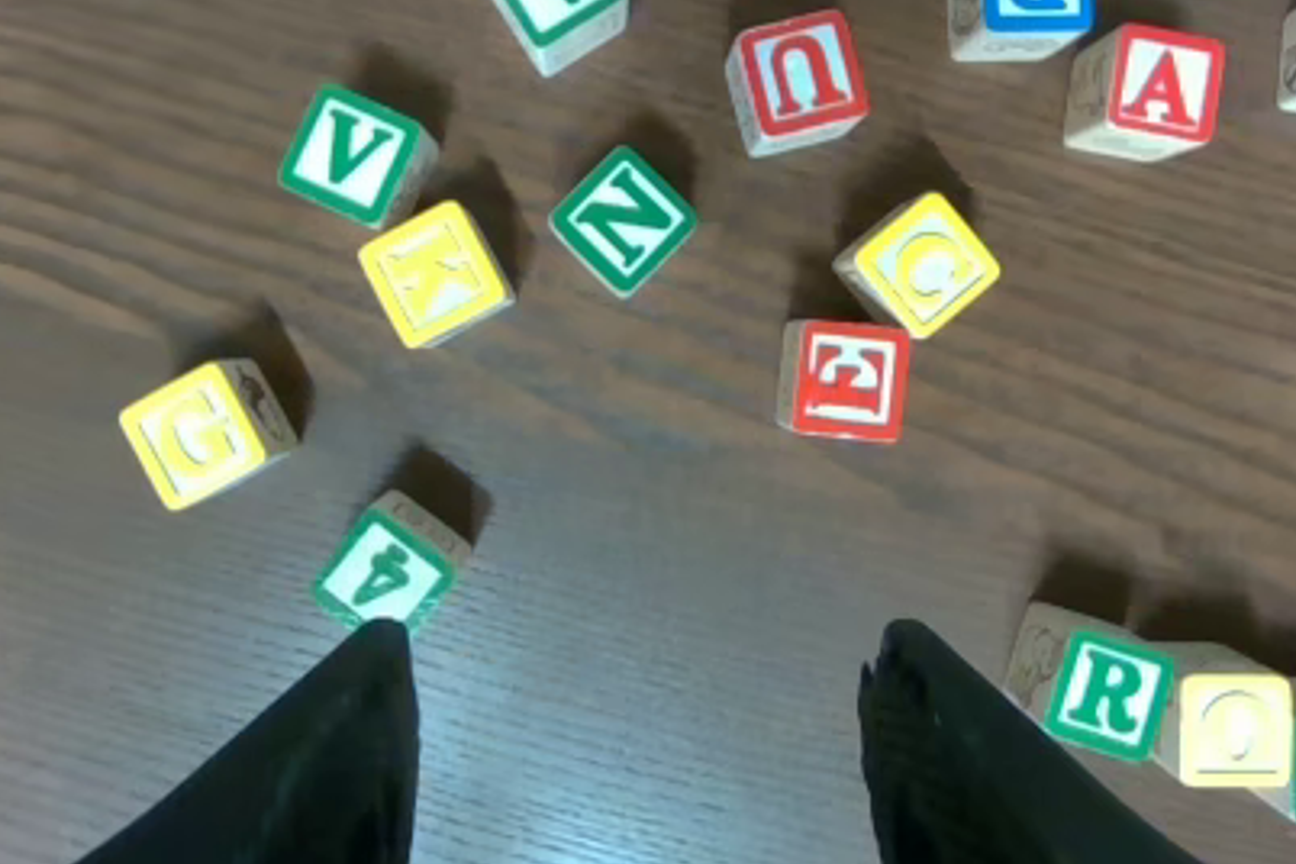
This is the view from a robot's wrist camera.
[request] Does the red-edged block at (794,69) stretch wider than 50 millimetres? Answer yes or no.
[reply] No.
[request] The wooden block at (207,427) width? Measure in mm. No need to be exact. Number only.
[reply] 38
